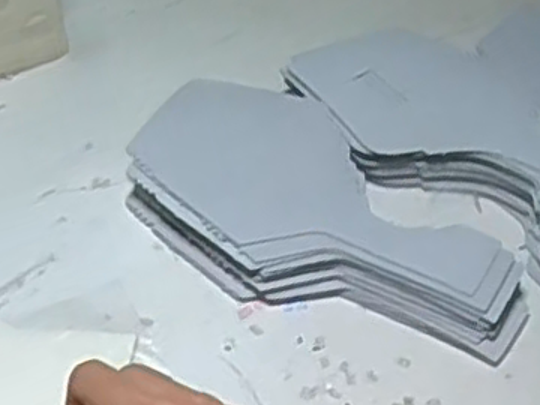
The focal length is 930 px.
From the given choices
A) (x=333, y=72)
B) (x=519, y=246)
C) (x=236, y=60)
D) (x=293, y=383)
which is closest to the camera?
(x=293, y=383)

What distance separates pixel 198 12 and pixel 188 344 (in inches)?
10.96

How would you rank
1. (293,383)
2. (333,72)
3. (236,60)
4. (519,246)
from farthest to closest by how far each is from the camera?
(236,60) → (333,72) → (519,246) → (293,383)

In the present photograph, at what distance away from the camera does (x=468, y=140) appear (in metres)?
0.51

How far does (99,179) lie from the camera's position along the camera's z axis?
526 millimetres

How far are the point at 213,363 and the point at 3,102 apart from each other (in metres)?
0.23

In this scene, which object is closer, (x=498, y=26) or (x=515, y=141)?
(x=515, y=141)

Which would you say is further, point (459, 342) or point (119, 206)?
point (119, 206)

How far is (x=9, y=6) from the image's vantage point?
1.856ft

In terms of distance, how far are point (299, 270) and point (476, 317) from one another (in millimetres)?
88

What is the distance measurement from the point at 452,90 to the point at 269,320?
180 mm

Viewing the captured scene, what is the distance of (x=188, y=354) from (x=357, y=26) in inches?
10.42

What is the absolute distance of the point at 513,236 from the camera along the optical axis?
0.49 meters

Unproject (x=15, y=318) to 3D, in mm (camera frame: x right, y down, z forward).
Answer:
(-123, 57, 460)

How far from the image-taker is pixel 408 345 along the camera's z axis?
444mm

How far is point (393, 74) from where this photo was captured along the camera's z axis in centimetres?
53.1

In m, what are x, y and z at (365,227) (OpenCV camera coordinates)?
(0.047, 0.012, 0.457)

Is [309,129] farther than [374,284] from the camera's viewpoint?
Yes

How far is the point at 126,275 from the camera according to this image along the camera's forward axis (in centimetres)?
47.6

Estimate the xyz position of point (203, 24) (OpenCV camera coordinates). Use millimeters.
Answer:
(-44, -119, 629)

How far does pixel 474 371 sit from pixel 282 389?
0.297 feet

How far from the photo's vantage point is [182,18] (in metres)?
0.64

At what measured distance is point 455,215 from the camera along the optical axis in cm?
50.2
